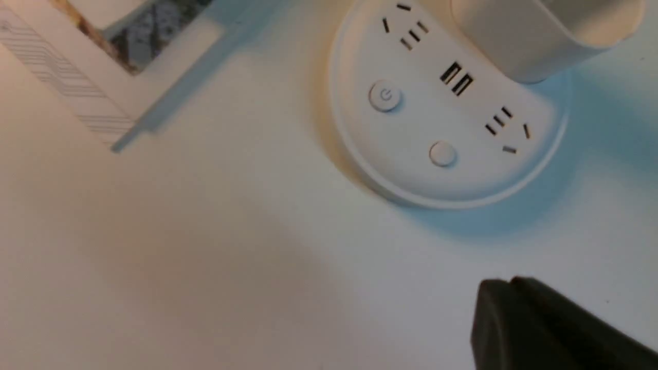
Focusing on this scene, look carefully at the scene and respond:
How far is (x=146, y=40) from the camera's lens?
0.789 ft

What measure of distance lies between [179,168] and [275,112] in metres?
0.058

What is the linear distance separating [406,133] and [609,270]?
151 millimetres

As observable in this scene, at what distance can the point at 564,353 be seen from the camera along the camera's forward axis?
0.085m

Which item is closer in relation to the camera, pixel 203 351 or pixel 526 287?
pixel 526 287

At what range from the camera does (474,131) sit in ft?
0.770

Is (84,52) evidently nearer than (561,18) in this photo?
No

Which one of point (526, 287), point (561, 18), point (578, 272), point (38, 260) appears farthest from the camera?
point (578, 272)

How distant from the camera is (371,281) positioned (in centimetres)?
25.3

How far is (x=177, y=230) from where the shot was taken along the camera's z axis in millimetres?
240

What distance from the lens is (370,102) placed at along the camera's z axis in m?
0.230

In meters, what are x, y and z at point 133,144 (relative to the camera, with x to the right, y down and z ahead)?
(-0.105, -0.025, 0.240)

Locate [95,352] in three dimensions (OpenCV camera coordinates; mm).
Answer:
(-120, 78, 231)

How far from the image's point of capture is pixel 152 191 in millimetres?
239

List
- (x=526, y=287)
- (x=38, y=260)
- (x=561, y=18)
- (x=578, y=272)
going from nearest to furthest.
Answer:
(x=526, y=287) → (x=561, y=18) → (x=38, y=260) → (x=578, y=272)

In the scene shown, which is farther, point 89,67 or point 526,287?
point 89,67

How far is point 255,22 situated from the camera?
253mm

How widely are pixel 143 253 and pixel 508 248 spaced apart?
197 mm

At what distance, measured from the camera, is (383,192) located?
0.831 feet

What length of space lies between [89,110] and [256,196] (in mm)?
94

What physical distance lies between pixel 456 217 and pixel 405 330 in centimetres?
6.9

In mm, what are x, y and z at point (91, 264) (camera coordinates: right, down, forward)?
(-123, 35, 233)

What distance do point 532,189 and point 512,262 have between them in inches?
1.74
